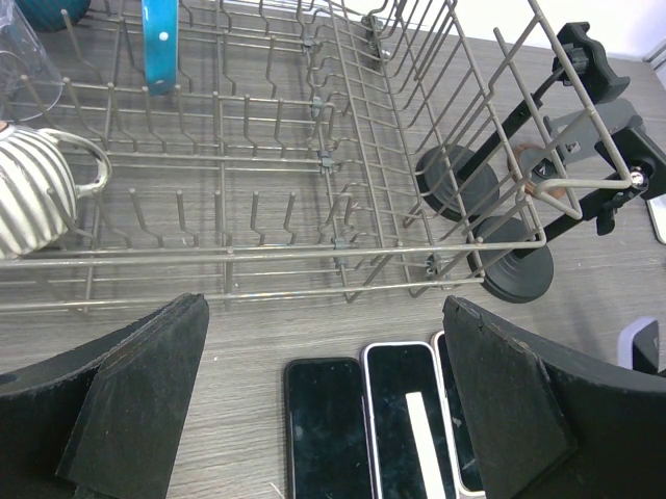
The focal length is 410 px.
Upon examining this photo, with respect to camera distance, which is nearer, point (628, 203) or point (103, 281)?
point (103, 281)

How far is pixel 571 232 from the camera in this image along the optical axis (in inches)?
21.33

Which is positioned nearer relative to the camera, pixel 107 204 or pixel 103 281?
pixel 103 281

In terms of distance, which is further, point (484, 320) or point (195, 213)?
point (195, 213)

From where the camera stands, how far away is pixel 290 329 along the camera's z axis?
1.286ft

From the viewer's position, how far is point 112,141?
0.415m

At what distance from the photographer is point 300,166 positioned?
1.534 ft

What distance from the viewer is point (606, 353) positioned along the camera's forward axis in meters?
0.476

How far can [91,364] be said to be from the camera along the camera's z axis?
8.1cm

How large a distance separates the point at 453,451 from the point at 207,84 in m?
0.476

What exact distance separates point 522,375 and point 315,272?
0.336 meters

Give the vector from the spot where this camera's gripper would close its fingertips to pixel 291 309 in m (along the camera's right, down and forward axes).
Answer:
(-0.038, 0.038, 0.251)

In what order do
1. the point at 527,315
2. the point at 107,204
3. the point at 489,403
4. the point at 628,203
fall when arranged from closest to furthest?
the point at 489,403, the point at 107,204, the point at 527,315, the point at 628,203

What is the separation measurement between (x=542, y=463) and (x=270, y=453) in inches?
12.13

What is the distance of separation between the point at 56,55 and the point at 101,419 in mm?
503

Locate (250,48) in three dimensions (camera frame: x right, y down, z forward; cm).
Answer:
(-10.8, -26.4, 52.5)

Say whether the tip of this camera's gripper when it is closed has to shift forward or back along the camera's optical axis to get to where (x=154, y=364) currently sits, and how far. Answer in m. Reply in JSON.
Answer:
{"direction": "back", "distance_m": 0.046}

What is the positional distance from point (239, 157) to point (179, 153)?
0.063m

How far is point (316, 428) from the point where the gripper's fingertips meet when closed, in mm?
244

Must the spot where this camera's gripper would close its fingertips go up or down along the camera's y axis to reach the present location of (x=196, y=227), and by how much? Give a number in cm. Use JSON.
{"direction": "up", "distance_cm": 4.3}

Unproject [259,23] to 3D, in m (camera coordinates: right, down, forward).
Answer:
(-0.101, -0.309, 0.548)

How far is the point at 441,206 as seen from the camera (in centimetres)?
48.9

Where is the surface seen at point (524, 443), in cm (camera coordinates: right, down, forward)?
(4.2, 4.2, 8.8)

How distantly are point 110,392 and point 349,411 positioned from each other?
310 mm

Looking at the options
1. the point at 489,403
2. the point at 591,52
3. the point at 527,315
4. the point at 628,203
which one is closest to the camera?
the point at 489,403

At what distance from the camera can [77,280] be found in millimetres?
350

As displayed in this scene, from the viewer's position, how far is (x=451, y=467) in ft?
1.201
